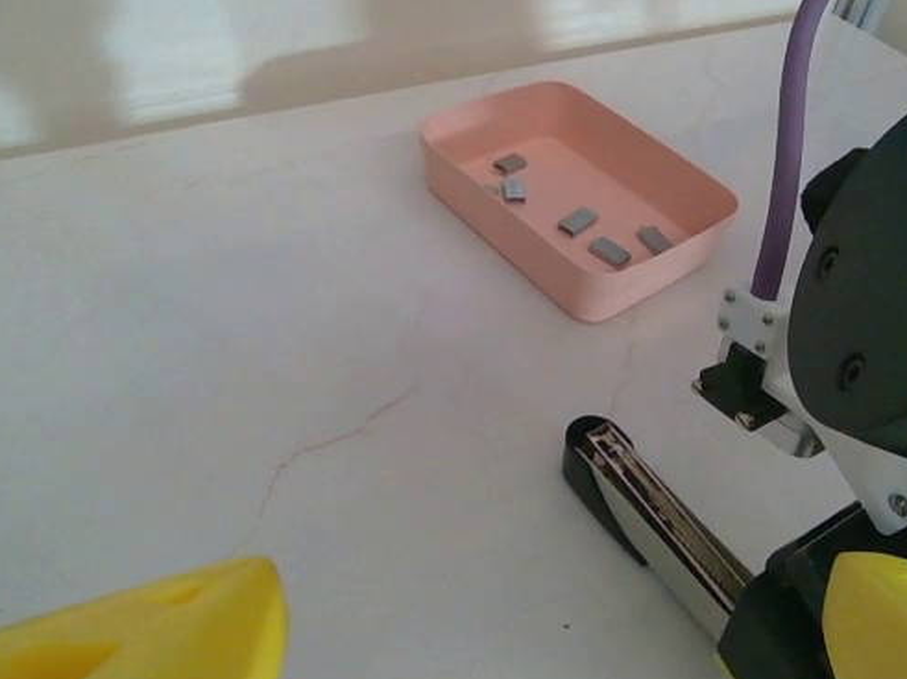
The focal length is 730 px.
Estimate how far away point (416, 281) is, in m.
0.418
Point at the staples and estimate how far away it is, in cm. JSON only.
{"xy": [579, 222], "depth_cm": 46.6}
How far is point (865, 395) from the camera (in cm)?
10.8
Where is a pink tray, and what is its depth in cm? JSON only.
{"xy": [499, 233], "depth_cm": 42.8}
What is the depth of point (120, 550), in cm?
28.9
